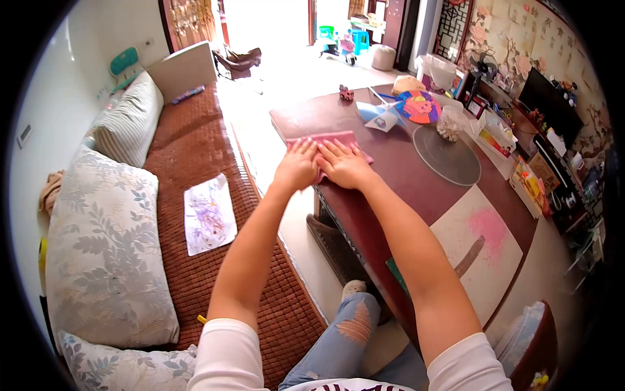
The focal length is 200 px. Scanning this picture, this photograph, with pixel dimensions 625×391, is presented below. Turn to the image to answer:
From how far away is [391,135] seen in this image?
0.505m

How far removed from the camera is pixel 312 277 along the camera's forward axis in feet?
3.195

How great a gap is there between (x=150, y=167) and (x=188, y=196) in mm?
447

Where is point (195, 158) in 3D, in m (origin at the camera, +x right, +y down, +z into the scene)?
(-0.582, -0.176, 0.834)

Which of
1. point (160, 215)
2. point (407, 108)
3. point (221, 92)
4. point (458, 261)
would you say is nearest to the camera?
point (458, 261)

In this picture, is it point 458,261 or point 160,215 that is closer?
point 458,261

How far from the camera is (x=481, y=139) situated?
0.519 meters

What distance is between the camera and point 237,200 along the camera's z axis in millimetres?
707

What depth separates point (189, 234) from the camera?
0.619 meters

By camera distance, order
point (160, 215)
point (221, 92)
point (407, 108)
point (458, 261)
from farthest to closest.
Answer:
1. point (221, 92)
2. point (160, 215)
3. point (407, 108)
4. point (458, 261)

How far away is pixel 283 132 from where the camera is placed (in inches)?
20.04

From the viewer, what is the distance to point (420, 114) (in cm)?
54.9

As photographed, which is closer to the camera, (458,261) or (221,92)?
(458,261)

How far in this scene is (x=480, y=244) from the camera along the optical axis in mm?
323

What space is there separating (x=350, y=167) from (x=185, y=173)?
30.92 inches

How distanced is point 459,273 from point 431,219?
129mm

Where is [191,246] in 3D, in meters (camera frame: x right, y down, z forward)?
(-0.445, 0.183, 0.598)

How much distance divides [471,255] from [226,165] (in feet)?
2.968

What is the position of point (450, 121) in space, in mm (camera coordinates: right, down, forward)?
(415, -225, 482)

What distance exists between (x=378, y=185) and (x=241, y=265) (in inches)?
9.56

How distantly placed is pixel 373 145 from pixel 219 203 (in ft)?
1.869

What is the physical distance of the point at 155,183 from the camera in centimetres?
71.3
